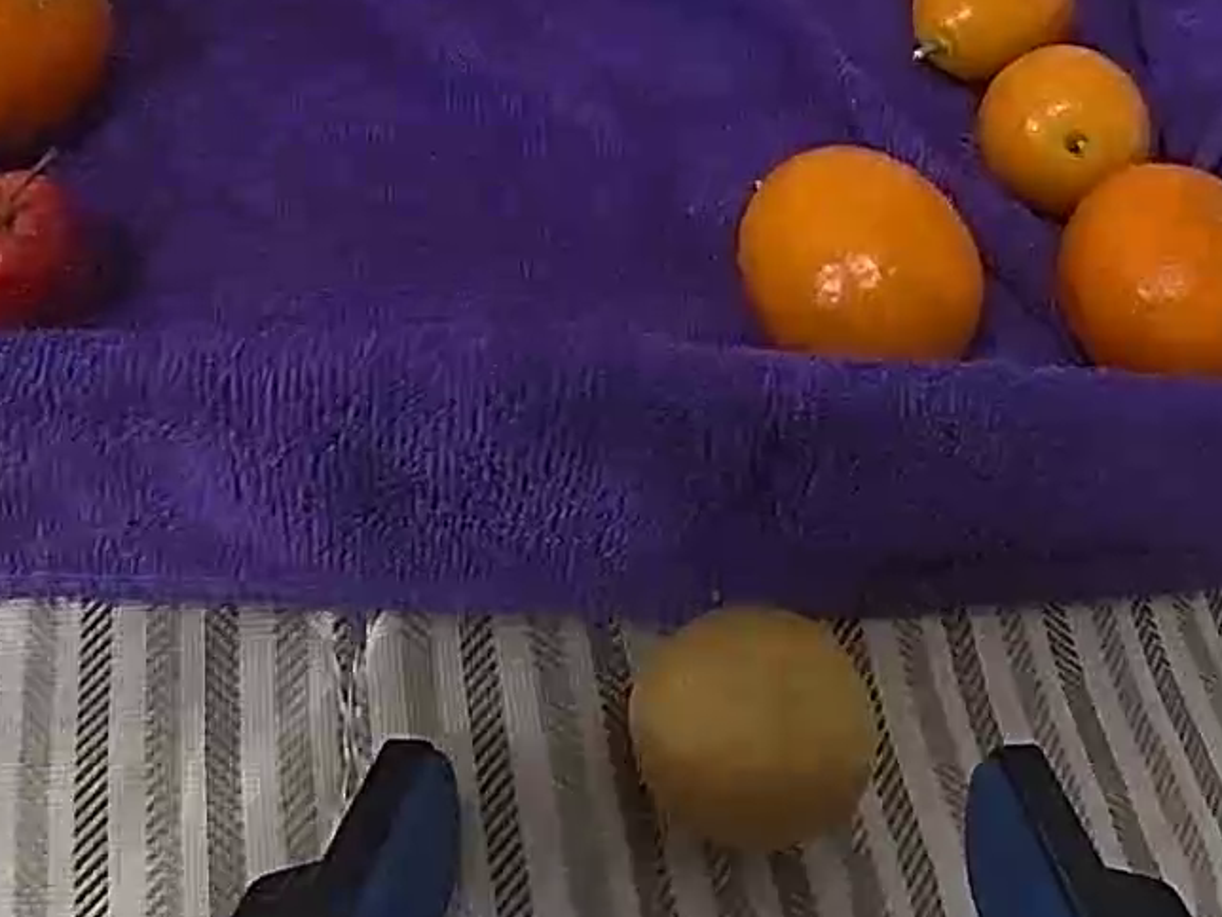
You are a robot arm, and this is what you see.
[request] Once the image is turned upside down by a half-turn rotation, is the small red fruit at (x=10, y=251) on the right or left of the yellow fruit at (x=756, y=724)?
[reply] right
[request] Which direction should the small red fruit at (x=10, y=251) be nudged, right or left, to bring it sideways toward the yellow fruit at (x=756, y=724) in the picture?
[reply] right
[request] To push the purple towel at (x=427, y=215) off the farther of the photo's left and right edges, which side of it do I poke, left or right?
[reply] left
